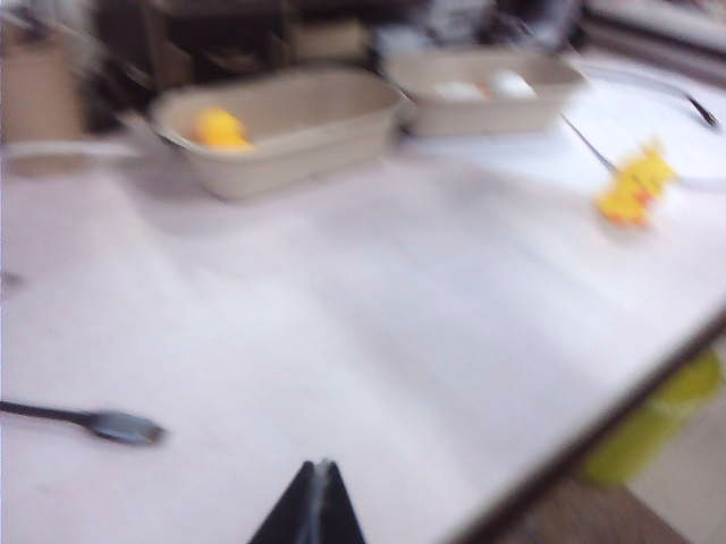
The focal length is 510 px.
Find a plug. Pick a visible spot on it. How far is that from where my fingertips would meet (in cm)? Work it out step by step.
Where the fingertips would meet: at (322, 479), depth ~ 9.5 cm
Plug: at (114, 426), depth ~ 21.9 cm
Ahead = object depth - fingertip depth = 21.9 - 9.5 = 12.4 cm
Right of the fingertips ~ -10.0 cm
Down from the fingertips ~ 2.7 cm
Total distance = sqrt(ahead**2 + right**2 + down**2) = sqrt(12.4**2 + (-10.0)**2 + 2.7**2) = 16.2 cm
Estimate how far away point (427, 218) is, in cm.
36.7
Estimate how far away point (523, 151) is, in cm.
45.8
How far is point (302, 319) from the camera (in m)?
0.283
